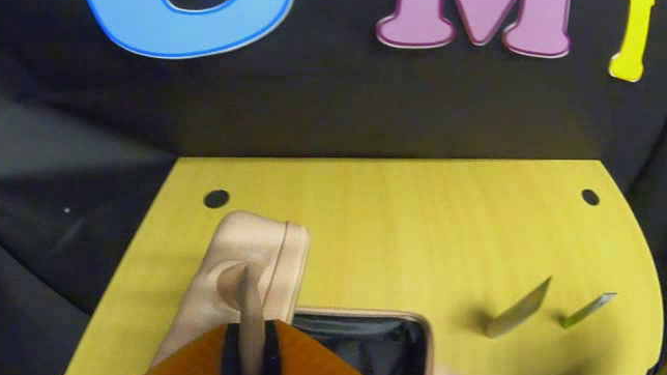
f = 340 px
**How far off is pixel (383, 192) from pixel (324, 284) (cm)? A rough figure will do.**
approx. 25 centimetres

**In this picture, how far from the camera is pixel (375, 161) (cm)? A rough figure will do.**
approx. 73 centimetres

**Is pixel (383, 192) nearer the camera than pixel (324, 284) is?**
no

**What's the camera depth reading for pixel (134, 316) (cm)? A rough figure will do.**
approx. 47 centimetres

